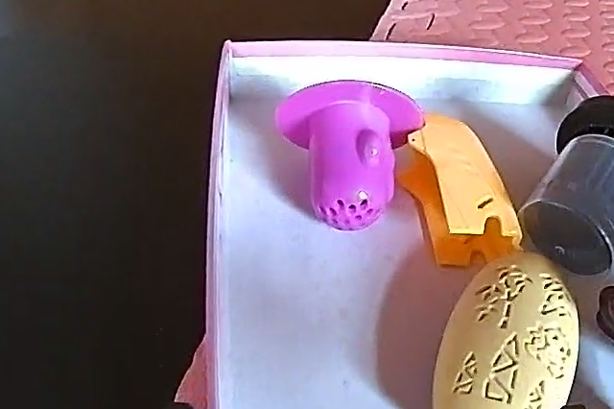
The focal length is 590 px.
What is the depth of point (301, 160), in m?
0.25
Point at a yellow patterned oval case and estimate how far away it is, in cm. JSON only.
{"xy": [508, 352], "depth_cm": 16.7}
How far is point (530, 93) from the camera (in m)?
0.30
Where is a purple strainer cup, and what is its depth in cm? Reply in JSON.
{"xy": [348, 127], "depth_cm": 21.1}
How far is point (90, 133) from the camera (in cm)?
30.0
